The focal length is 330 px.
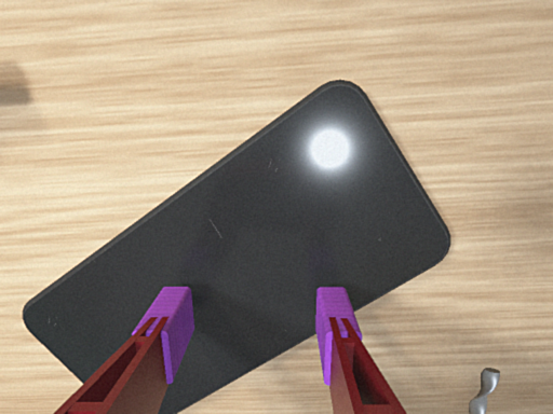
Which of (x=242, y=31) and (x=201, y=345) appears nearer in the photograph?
(x=242, y=31)

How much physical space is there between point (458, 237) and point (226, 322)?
9.3cm

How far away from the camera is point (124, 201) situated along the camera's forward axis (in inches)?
4.81

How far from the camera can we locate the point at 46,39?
0.353ft

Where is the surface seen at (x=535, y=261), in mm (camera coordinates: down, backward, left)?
(21, -124, -98)

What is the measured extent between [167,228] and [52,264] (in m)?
0.06

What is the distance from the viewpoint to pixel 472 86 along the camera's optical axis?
0.11 m

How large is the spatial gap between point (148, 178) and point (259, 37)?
62 mm

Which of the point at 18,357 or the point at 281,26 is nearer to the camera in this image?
the point at 281,26

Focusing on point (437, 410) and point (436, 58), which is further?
point (437, 410)

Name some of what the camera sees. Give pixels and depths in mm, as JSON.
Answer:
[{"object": "phone", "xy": [255, 247], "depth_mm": 117}]

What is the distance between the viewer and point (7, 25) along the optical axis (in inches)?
4.20

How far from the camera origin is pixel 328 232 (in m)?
0.11

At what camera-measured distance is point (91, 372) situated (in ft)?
0.44

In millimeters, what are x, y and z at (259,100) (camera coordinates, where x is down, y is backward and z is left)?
(-36, -111, 6)

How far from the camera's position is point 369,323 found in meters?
0.13

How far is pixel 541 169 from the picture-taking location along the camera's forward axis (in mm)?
115

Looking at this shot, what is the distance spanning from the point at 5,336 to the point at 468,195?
0.20m
